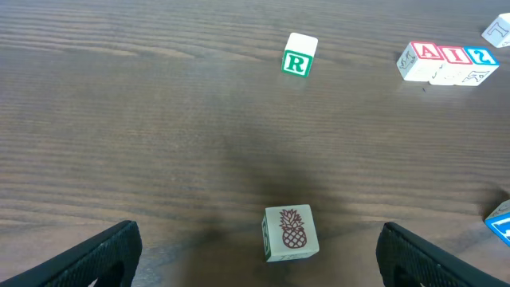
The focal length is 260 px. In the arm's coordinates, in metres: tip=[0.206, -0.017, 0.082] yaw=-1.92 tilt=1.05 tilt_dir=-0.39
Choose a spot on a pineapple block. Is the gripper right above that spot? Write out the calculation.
Pineapple block: pixel (291, 242)
Going straight down, the gripper lands at: (243, 271)
Error right in the picture ≈ 0.028 m
Error up in the picture ≈ 0.012 m
Picture right, in the arm's axes = (cos(yaw), sin(yaw)) = (cos(-1.92), sin(-1.92)) = (-0.342, -0.940)
Picture up, in the arm's axes = (-sin(yaw), cos(yaw)) = (0.940, -0.342)
Move = error right × picture right + error up × picture up = 0.028 × (-0.342, -0.940) + 0.012 × (0.940, -0.342) = (0.002, -0.030) m
Goal = tip + move = (0.206, -0.017) + (0.002, -0.030) = (0.208, -0.047) m
Distance to move = √(0.002² + (-0.030)²) = 0.030 m
Lined up (within 0.02 m)? 0.030 ≥ 0.02, so no
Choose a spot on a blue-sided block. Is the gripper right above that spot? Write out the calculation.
Blue-sided block: pixel (486, 64)
Going straight down, the gripper lands at: (243, 271)
Error right in the picture ≈ 0.245 m
Error up in the picture ≈ 0.197 m
Picture right, in the arm's axes = (cos(yaw), sin(yaw)) = (cos(-1.92), sin(-1.92)) = (-0.342, -0.940)
Picture up, in the arm's axes = (-sin(yaw), cos(yaw)) = (0.940, -0.342)
Move = error right × picture right + error up × picture up = 0.245 × (-0.342, -0.940) + 0.197 × (0.940, -0.342) = (0.101, -0.298) m
Goal = tip + move = (0.206, -0.017) + (0.101, -0.298) = (0.307, -0.315) m
Distance to move = √(0.101² + (-0.298)²) = 0.315 m
Lined up (within 0.02 m)? 0.315 ≥ 0.02, so no
